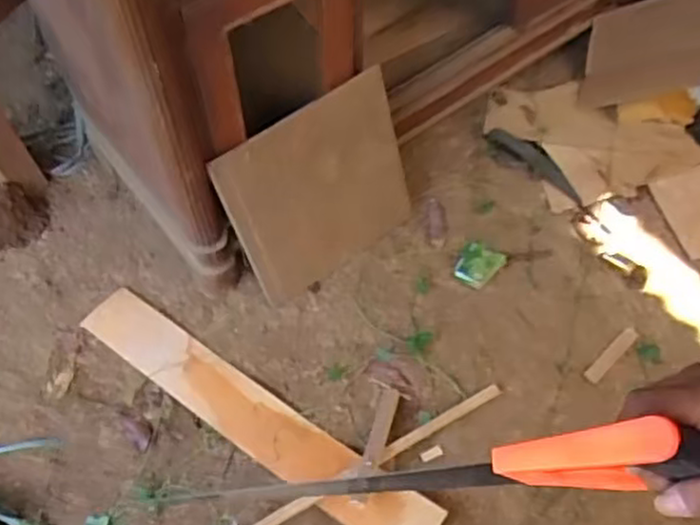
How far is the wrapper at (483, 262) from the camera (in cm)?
136.2
